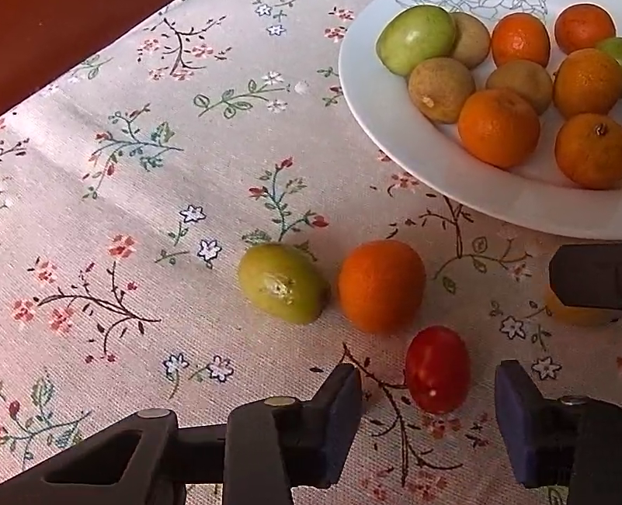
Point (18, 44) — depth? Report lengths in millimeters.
260
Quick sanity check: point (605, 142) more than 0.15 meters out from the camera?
Yes.
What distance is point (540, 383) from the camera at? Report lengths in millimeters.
171
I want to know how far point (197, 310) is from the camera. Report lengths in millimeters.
195
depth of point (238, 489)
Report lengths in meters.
0.077
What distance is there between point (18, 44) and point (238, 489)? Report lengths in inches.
10.7
